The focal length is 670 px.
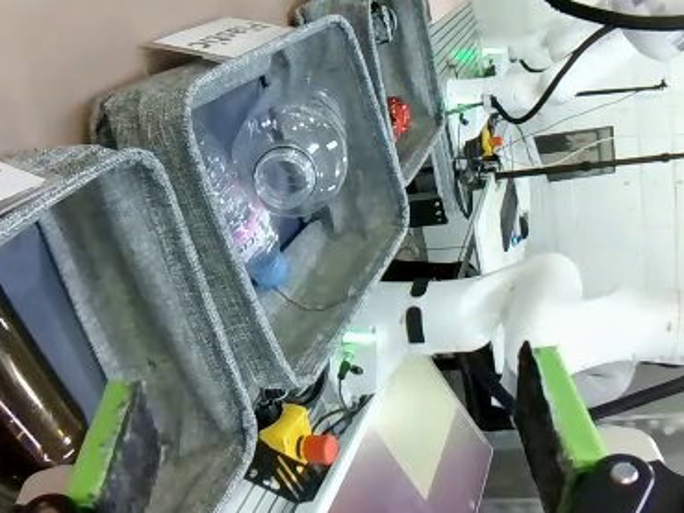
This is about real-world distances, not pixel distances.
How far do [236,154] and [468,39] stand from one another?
225.4cm

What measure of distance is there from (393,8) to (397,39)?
0.05m

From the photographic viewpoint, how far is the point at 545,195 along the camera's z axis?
3612mm

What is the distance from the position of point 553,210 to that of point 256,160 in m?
3.28

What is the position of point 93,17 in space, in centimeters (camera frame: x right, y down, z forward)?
(-16.7, -16.0, 41.2)

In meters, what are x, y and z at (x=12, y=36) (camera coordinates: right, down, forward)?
(-0.194, -0.127, 0.347)

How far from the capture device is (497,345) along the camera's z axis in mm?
964

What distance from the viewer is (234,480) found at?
0.41 m

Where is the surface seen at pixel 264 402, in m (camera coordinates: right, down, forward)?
(-0.099, 0.191, 0.856)

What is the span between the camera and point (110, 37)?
42.9 centimetres

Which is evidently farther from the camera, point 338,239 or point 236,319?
point 338,239

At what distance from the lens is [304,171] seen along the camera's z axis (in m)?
0.66

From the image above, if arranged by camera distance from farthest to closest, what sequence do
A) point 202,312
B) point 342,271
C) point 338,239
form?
point 338,239, point 342,271, point 202,312

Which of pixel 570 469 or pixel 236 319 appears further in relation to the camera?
pixel 236 319

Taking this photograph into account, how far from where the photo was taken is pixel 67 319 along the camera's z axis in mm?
386

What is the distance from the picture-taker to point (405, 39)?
3.030 ft

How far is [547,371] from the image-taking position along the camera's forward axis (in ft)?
0.41

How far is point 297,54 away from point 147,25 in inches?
7.10

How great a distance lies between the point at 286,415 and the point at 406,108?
1.528 feet

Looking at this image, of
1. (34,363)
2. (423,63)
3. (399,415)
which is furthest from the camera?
(399,415)

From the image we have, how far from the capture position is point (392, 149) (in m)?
0.64

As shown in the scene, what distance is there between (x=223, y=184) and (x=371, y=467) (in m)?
0.66

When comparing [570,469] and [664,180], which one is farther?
[664,180]
